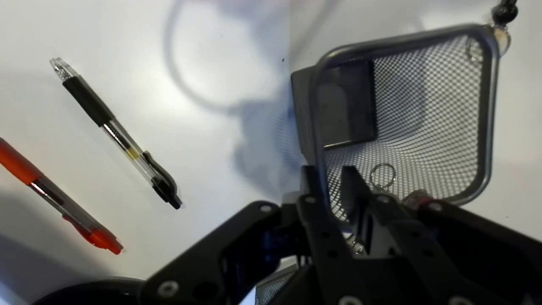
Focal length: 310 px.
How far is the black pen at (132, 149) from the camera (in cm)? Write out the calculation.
True size ~ 14.4 cm
Edges: (53, 59), (181, 204)
Size in pixels = sqrt((181 - 53)**2 + (204 - 59)**2) = 193 px
Distance from the camera = focal length * true size / size in pixels = 310 * 14.4 / 193 = 23.1 cm
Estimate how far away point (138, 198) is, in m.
0.266
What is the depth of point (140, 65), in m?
0.233
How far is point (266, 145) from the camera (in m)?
0.266
